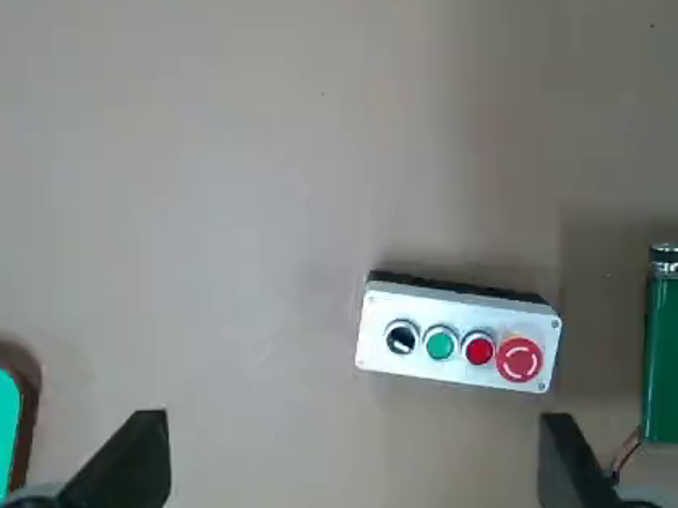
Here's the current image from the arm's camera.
**would 20 inches of forward travel leave the gripper short of the control box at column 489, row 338**
No

**How far should the hand move laterally to line up with the control box in inches? Leave out the unit. Count right as positive.**
3.3

